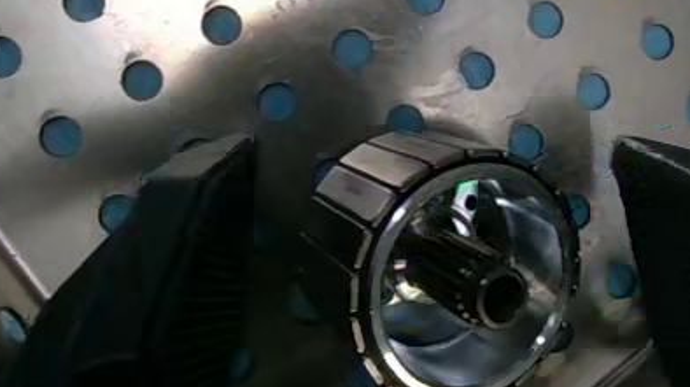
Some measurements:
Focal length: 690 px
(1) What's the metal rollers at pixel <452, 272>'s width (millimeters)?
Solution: 34
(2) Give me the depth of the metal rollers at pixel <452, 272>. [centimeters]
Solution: 9.1
